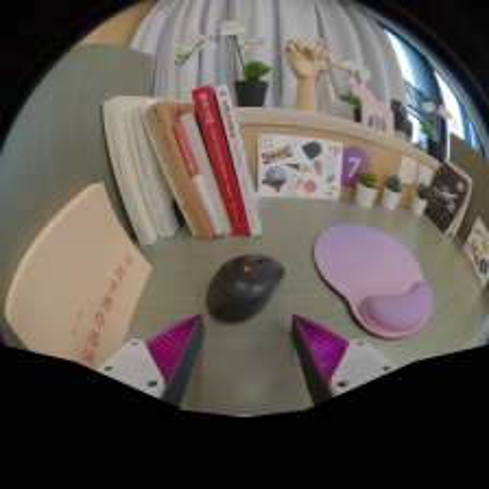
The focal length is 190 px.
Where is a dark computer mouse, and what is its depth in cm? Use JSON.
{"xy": [243, 284], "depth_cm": 20.1}
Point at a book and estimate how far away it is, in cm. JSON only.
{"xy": [204, 99], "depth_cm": 19.1}
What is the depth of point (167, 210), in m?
0.306
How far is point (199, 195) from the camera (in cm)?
27.6
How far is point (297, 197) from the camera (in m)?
0.449
